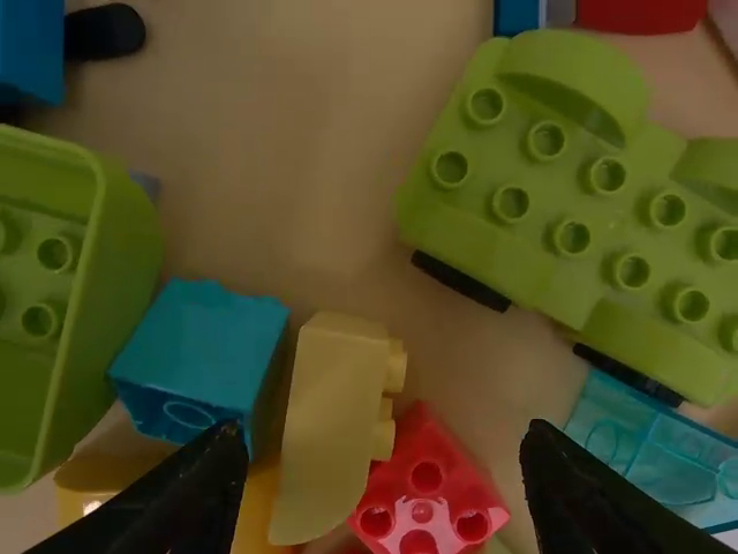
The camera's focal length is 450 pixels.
> Scanning this photo from top to bottom, which do you reach first, the teal block near (201, 352) or the red block near (428, 491)?
A: the teal block
B: the red block
A
> If y coordinates were measured upward from the bottom edge of the photo, which of the teal block near (201, 352) or the red block near (428, 491) would have the smaller y?
A: the teal block
B: the red block
B
> Would a block dropped immediately to the image-right of the teal block near (201, 352) crowd the space between the teal block near (201, 352) and the red block near (428, 491)?
A: yes
B: no
A
> Would a coin placed midway between the teal block near (201, 352) and the red block near (428, 491) be on the left of the red block near (428, 491) in the photo?
A: yes
B: no
A
